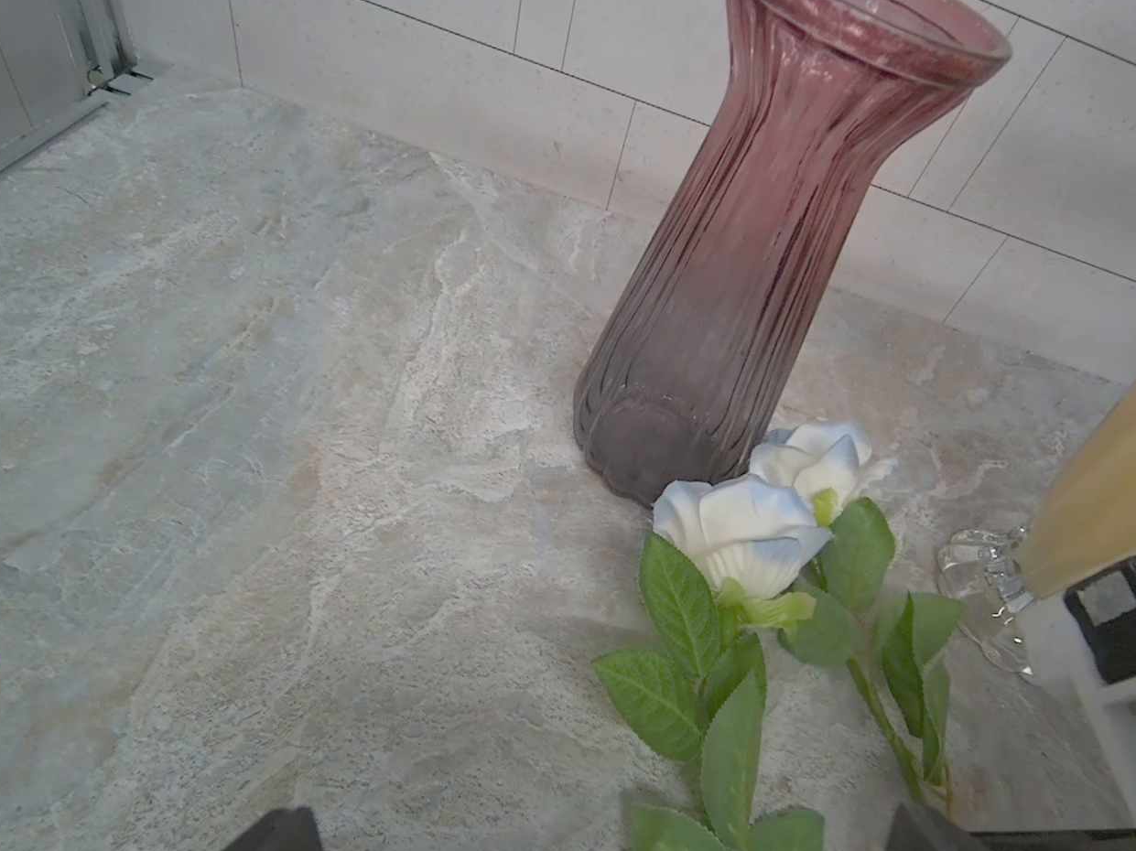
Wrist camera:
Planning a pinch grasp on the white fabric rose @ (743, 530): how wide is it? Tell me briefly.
Around 5.8 centimeters, I'd say.

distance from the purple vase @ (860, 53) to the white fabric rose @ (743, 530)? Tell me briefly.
Approximately 16.2 centimeters.

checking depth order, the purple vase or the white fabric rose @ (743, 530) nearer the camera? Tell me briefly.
It's the purple vase.

